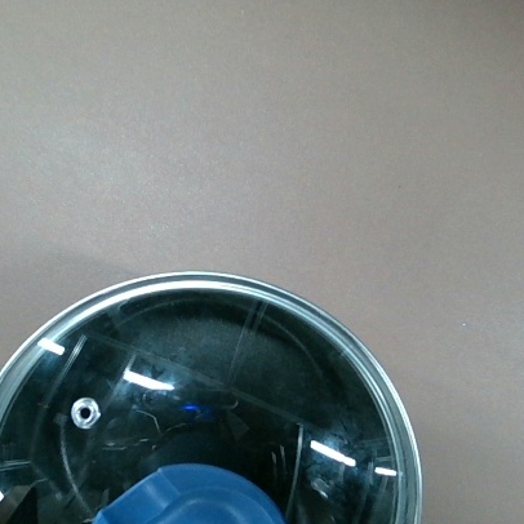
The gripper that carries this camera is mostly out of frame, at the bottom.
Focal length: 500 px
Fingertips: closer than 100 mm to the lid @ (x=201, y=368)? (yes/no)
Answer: yes
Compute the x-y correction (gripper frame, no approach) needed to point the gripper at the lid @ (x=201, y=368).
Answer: right 13 mm, up 35 mm
